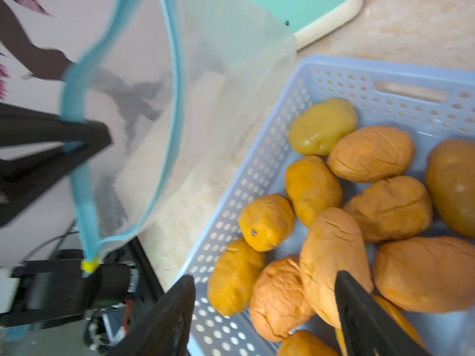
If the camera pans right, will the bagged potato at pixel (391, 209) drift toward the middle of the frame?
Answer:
Yes
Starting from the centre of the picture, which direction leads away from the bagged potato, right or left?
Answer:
Left
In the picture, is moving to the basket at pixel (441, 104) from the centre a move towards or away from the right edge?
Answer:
Towards
